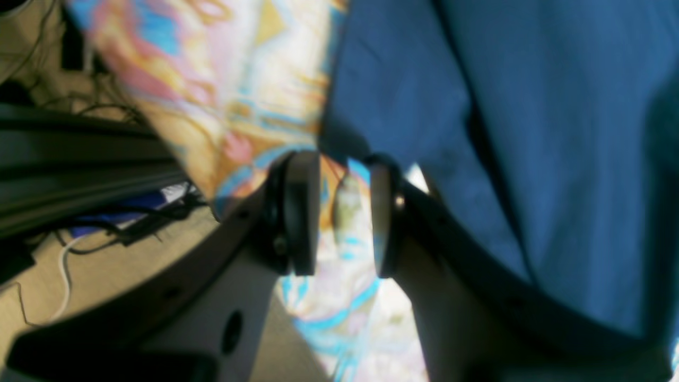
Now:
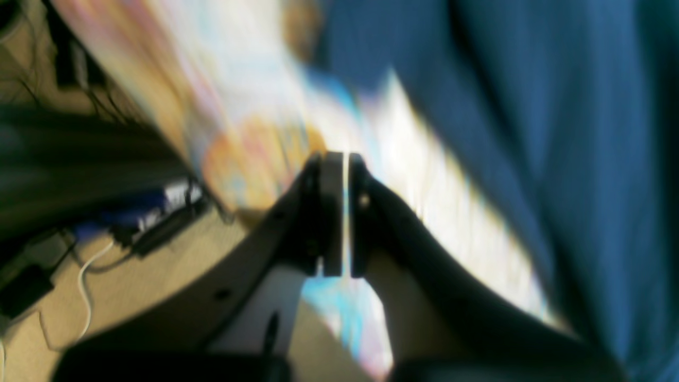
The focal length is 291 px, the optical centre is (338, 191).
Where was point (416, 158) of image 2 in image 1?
hidden
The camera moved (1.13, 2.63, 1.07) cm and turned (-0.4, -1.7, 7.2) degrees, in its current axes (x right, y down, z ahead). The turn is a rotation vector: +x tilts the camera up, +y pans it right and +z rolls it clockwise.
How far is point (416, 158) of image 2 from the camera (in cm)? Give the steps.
In image 1: hidden, so can't triangulate
Depth by eye ≈ 13.7 cm
